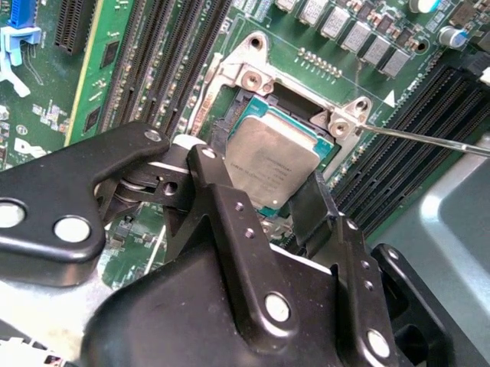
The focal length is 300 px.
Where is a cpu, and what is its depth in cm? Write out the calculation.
Location: (269, 153)
Edges: (229, 133), (304, 182)
Span in the image = √((304 − 229)² + (182 − 133)²) = 90 px
Real span ≈ 4.4 cm
Depth = focal length × real span ÷ span in the image = 300 × 4.4 ÷ 90 = 14.7 cm
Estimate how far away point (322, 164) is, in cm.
15.6
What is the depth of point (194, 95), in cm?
13.6
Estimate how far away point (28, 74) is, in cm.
13.2
